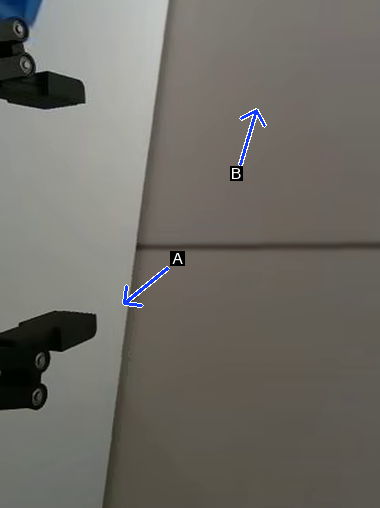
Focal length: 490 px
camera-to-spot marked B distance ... 54.0 cm.
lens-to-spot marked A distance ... 56.3 cm.
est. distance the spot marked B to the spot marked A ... 26.4 cm.
